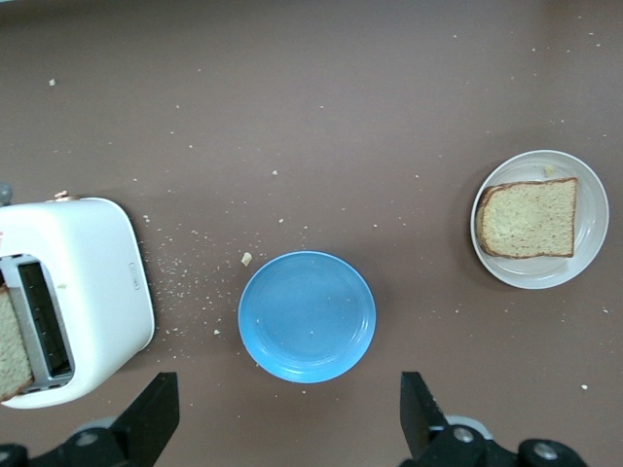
Operator: please estimate depth for the beige plate
Give it in cm.
Robot: 53.6 centimetres, roughly.
Operator: In terms of distance to the camera, which is greater: the point at (33, 390) or the point at (354, 42)?
Robot: That would be the point at (354, 42).
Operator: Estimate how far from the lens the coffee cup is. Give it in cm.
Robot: I don't see the coffee cup anywhere in the frame.
Operator: Find the distance between the point at (443, 150) and the camera. Give it in cm.
Robot: The point at (443, 150) sits about 53.7 centimetres away.
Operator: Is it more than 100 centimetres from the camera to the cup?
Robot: I can't see the cup here.
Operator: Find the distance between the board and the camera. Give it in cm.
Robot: The camera can't see the board from here.
Operator: Where along the depth axis is the bare blue plate, counting from the camera (cm)?
Robot: Estimated at 56.0 centimetres.
